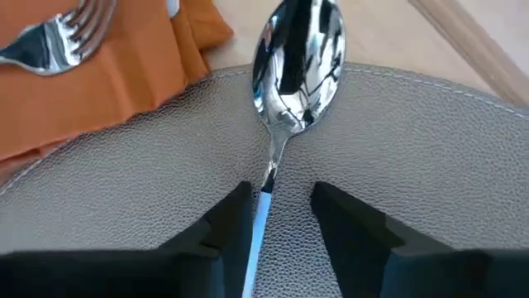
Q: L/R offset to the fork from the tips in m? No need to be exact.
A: 0.09 to the left
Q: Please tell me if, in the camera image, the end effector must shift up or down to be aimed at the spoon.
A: up
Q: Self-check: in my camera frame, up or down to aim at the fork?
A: up
